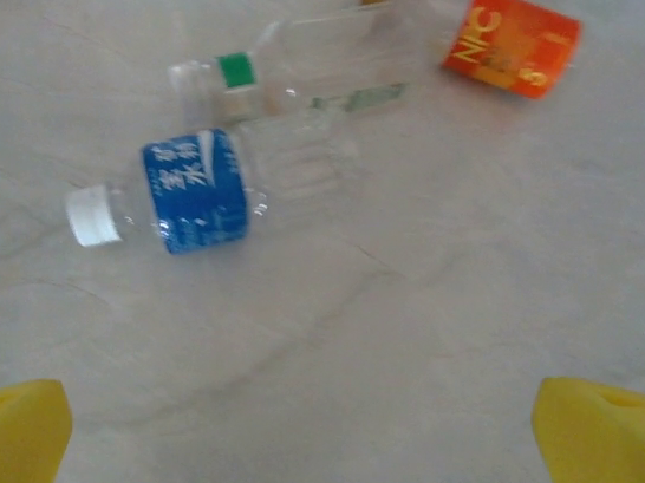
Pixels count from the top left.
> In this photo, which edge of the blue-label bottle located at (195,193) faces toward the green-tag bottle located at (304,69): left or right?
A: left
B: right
B
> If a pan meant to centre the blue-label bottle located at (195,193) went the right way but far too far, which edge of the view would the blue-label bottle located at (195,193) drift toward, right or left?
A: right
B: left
A
